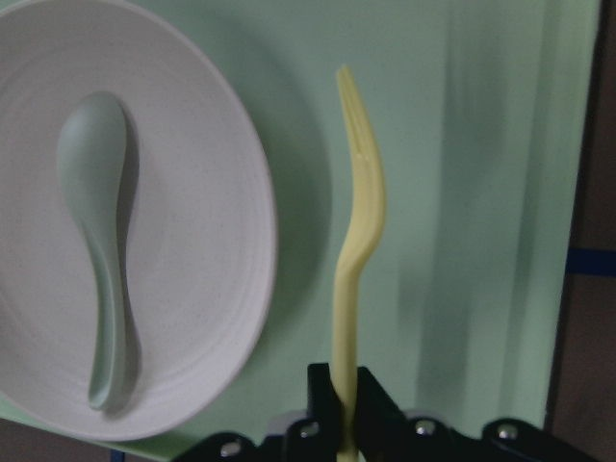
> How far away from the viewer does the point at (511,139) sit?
Approx. 16.8 centimeters
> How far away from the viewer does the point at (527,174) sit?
Approx. 16.8 centimeters
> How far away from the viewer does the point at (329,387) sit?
Approx. 13.6 centimeters
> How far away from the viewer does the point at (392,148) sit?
Approx. 18.0 centimeters
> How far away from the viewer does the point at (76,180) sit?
Approx. 19.9 centimeters
